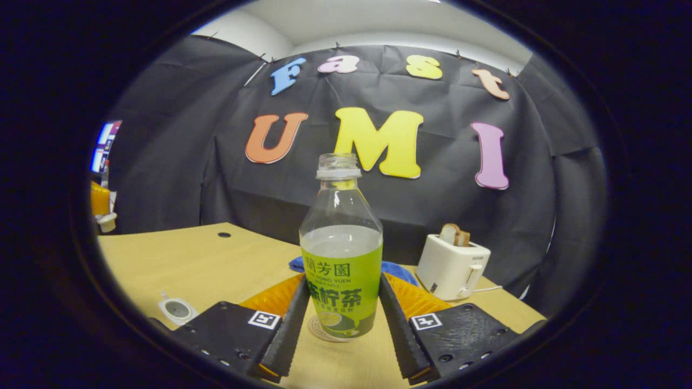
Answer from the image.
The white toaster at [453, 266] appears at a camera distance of 12.5 in.
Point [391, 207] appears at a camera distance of 22.7 in.
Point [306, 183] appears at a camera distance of 25.7 in.
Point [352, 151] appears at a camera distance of 24.6 in.
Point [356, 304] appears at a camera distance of 4.3 in.
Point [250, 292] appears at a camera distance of 10.9 in.
